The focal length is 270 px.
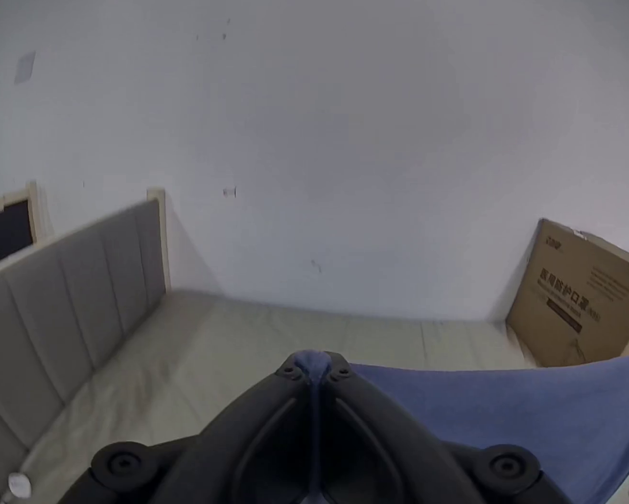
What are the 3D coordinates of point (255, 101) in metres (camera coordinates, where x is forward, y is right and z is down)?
(0.794, -0.197, -0.494)

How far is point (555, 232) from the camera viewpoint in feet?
2.67

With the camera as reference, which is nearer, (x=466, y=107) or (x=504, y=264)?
(x=466, y=107)

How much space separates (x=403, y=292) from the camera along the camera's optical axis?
102.0cm

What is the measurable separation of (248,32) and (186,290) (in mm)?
992

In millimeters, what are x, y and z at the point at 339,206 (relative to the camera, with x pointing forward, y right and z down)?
(915, 84, -154)

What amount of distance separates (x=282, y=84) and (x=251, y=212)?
1.477ft

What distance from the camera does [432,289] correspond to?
101.2cm

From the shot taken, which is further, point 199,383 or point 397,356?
point 397,356

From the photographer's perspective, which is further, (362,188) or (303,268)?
(303,268)

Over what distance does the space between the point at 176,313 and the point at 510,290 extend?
1371mm

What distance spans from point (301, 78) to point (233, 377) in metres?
0.92

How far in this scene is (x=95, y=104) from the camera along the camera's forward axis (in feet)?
2.56

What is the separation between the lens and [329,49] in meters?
0.72

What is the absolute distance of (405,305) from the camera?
3.412 feet

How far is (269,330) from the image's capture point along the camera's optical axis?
2.875 feet

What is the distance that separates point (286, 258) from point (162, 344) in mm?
521

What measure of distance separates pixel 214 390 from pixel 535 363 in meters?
1.12

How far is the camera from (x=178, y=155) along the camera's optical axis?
2.839 feet

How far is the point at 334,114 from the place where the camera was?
31.67 inches

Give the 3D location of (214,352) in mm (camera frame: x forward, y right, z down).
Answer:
(735, -294, 295)
